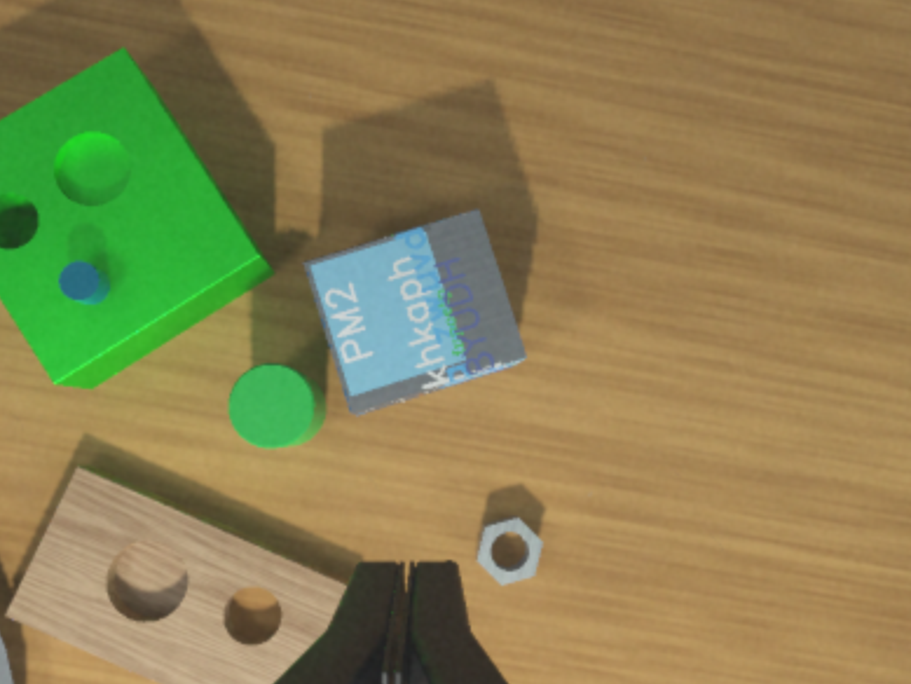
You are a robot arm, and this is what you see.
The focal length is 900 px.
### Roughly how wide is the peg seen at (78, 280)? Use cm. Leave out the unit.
1.5

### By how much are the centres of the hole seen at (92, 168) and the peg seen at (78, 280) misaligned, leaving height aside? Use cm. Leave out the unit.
4.7

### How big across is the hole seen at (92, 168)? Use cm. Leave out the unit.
3.0

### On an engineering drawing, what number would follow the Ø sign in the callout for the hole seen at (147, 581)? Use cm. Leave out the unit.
3.4

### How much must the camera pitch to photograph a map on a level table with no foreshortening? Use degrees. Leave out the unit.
6

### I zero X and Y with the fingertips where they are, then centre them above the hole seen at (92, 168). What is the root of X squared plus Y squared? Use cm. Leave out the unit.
18.5

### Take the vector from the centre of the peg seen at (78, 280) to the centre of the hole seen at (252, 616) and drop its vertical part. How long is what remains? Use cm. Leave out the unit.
14.8

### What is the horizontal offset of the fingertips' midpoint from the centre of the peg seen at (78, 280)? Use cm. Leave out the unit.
15.4

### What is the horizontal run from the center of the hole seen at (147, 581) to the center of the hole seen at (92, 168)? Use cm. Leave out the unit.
16.9

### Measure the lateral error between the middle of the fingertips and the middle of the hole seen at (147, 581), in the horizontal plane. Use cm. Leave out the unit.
11.5

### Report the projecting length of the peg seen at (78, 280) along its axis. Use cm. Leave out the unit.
1.3

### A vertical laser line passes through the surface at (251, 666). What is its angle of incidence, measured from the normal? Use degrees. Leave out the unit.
0

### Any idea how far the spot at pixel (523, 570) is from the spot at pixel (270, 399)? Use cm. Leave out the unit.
13.1

